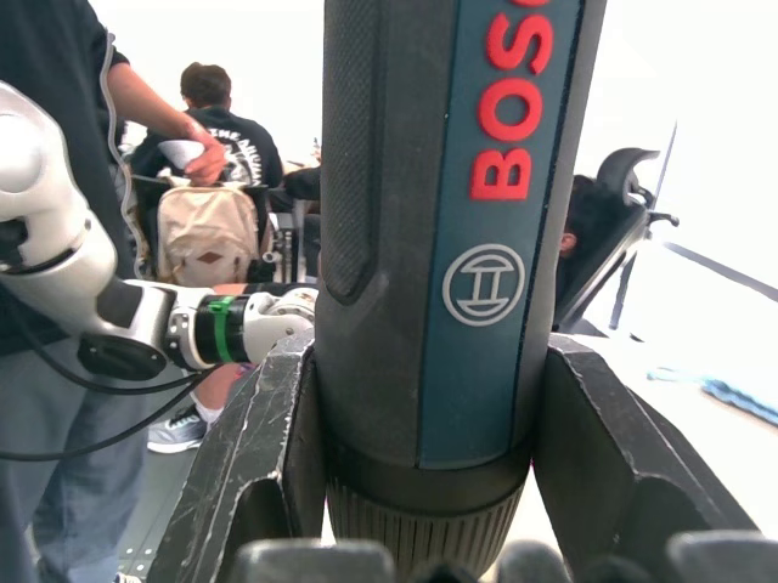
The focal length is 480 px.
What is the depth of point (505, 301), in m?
0.06
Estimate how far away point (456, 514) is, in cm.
7.6
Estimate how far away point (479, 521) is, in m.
0.08
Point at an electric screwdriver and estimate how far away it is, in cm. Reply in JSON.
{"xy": [455, 100], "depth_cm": 5.5}
